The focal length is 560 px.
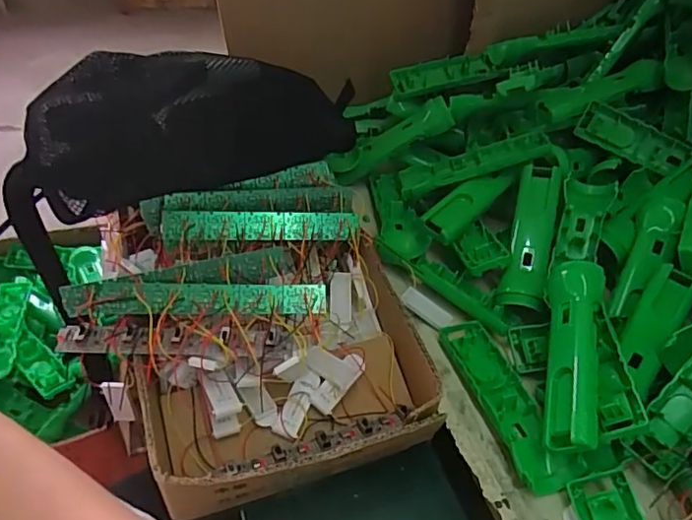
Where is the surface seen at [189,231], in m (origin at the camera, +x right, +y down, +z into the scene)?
(-0.128, -0.023, 0.465)

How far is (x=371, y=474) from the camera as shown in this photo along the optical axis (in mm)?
432

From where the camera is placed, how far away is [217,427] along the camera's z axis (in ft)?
1.372

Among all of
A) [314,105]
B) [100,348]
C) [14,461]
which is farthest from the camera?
[314,105]

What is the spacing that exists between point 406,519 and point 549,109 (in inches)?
16.88

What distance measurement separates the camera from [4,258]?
2.604 feet

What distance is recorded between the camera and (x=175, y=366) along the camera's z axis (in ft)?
1.378

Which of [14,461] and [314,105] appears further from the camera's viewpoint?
[314,105]

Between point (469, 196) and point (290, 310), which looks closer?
point (290, 310)

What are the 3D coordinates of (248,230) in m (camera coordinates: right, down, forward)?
(-0.083, -0.024, 0.478)

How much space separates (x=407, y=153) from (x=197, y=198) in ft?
0.862

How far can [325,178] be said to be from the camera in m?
0.522

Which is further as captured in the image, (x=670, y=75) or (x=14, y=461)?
(x=670, y=75)

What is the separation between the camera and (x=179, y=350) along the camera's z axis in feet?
1.326

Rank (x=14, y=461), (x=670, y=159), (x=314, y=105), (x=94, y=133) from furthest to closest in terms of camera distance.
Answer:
(x=670, y=159), (x=314, y=105), (x=94, y=133), (x=14, y=461)

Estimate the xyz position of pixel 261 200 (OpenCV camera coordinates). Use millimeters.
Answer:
(-75, -53, 500)

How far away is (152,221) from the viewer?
0.479 meters

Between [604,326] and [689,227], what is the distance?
134mm

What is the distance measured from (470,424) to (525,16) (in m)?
0.458

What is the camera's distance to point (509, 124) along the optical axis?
1.993ft

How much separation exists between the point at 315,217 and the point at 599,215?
27.1cm

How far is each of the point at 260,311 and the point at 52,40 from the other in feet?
5.013

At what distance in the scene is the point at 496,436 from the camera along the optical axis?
431 mm
